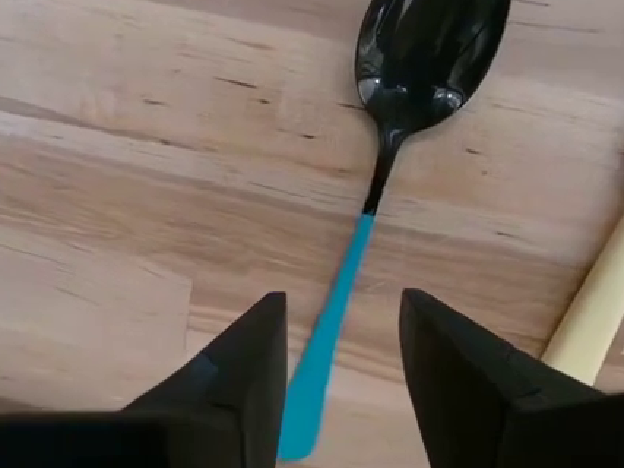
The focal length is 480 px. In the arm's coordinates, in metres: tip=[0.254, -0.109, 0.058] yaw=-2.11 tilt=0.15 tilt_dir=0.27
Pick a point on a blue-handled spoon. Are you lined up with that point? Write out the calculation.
Blue-handled spoon: at (383, 168)
Going straight down, the gripper lands at: (344, 231)
Gap right in the image ≈ 0.013 m
Gap up in the image ≈ 0.024 m
Image right, in the arm's axes = (cos(yaw), sin(yaw)) = (cos(-2.11), sin(-2.11)) = (-0.513, -0.858)
Image up, in the arm's axes = (-sin(yaw), cos(yaw)) = (0.858, -0.513)
Move = gap right × image right + gap up × image up = 0.013 × (-0.513, -0.858) + 0.024 × (0.858, -0.513) = (0.014, -0.023) m
Goal = tip + move = (0.254, -0.109) + (0.014, -0.023) = (0.268, -0.132) m
Distance to move = √(0.014² + (-0.023)²) = 0.027 m
Lined up (within 0.02 m)? 0.027 ≥ 0.02, so no
